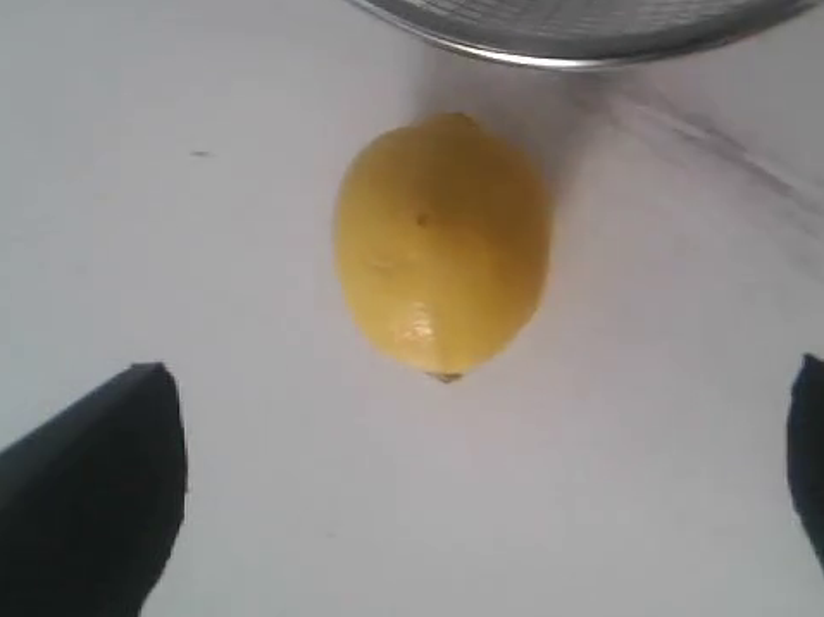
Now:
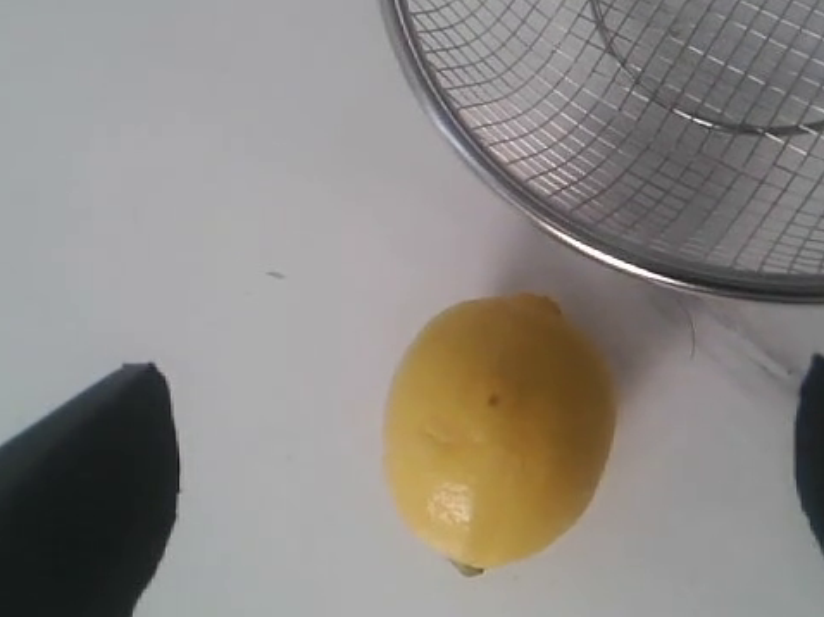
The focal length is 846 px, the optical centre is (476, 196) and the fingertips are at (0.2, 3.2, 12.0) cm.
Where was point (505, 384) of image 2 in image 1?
[428, 203]
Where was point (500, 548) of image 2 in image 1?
[467, 351]
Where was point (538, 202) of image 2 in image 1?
[415, 15]
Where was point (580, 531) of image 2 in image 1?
[544, 322]
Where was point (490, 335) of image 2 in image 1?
[403, 161]
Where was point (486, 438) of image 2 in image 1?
[424, 255]
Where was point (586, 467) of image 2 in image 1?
[530, 260]
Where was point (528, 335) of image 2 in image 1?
[441, 153]
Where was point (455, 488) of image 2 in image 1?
[411, 306]
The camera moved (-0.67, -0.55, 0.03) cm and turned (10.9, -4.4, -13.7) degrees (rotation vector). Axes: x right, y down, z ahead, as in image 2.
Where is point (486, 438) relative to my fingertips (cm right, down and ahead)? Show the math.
Same point in image 1: (424, 255)
Lens distortion: small
Corrected for the turn = (424, 255) rotated by (-10.9, 4.4, 13.7) degrees = (456, 412)
Disparity in x = 456 - 486 = -30 px
Pixels from centre = 456 - 476 = -20 px
Depth = (focal length · move right - pixels from centre · move ahead) / disparity = (846 · (-0.67) - (-20) · 0.03) / (-30) = (-566.82 - (-0.6)) / (-30) = -566.22 / (-30) = 18.9 cm
Right of the camera = (x - centre x) · depth / focal length = (486 - 476) · 18.9 / 846 = 0.2 cm
Down from the camera = (y - centre y) · depth / focal length = (438 - 196) · 18.9 / 846 = 5.4 cm
From the fingertips = (right, down, depth) - fingertips = (0.2, 5.4, 18.9) - (0.2, 3.2, 12.0) = (0.0, 2.2, 6.9) cm
Between the fingers? no
